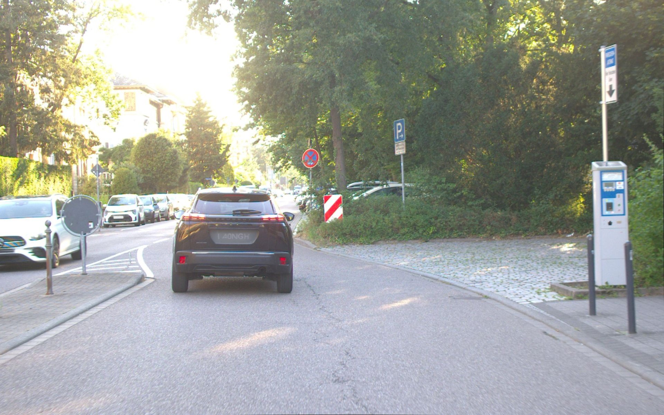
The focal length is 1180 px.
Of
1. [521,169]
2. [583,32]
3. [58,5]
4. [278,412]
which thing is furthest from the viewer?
[58,5]

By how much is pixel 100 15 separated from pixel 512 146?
147 ft

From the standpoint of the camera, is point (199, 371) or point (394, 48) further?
point (394, 48)

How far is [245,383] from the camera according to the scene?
9342 millimetres

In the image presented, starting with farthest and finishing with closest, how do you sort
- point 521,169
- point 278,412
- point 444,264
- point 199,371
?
point 521,169, point 444,264, point 199,371, point 278,412

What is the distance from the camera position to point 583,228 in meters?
31.8

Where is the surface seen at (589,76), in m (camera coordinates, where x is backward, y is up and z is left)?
(-31.07, 3.31, -6.80)

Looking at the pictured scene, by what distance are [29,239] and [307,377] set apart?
48.9 feet

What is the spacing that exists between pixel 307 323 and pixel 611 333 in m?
3.44

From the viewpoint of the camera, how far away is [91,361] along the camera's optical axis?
10.3 metres

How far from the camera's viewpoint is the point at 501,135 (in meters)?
31.8

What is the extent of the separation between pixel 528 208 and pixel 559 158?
5.31 ft

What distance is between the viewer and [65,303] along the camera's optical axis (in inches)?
609

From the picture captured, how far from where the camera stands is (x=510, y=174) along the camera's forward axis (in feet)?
105

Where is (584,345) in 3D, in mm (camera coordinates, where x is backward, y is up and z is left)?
(-11925, -1421, -2567)

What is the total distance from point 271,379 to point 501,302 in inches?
293

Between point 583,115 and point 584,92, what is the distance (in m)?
0.62

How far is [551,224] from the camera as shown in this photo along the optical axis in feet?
105

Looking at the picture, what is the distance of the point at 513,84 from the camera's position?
3187cm

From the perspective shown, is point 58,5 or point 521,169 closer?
point 521,169

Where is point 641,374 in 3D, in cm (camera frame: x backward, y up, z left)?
(-1000, -144, -263)

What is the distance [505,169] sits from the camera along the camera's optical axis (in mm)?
32178

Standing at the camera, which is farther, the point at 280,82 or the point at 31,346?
the point at 280,82
